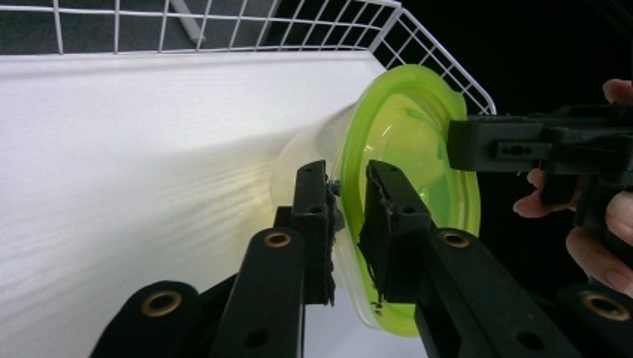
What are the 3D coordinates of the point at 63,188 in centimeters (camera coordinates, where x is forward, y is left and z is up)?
(13.0, 10.3, -0.4)

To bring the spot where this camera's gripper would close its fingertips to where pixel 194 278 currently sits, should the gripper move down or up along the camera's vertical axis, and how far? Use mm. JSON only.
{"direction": "down", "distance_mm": 35}

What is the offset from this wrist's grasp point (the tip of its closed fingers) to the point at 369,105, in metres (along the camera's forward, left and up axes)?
(0.016, -0.012, 0.037)

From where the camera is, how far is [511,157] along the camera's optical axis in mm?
150

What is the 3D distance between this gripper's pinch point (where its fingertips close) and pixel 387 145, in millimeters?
59

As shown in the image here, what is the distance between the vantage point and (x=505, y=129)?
0.482 ft

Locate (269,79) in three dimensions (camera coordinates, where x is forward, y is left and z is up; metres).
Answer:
(0.237, 0.035, 0.073)

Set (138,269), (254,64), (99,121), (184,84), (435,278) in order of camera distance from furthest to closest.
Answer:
(254,64)
(184,84)
(99,121)
(138,269)
(435,278)

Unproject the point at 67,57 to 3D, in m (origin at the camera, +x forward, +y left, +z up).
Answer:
(0.163, 0.126, 0.062)

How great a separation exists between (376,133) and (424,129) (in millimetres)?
27

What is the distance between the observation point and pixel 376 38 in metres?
0.348

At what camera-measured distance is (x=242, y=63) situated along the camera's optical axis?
0.231 metres

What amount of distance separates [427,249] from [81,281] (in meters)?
0.121

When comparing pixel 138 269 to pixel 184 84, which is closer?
pixel 138 269

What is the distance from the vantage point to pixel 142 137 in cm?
15.9

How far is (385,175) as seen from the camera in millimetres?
97

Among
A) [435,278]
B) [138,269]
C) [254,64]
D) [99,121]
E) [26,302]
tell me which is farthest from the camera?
[254,64]

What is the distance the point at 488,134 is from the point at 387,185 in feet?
0.278

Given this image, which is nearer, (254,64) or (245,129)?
(245,129)

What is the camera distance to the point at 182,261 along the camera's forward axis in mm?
140

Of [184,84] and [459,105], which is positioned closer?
[459,105]

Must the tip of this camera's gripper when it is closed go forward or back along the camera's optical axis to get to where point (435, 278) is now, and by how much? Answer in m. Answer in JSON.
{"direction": "back", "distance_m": 0.048}

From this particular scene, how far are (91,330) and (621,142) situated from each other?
21.7cm

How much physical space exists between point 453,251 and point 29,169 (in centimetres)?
15.6

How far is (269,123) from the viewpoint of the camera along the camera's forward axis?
0.212 m

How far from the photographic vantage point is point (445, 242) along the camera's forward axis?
0.231 ft

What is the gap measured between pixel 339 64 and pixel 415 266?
0.259 meters
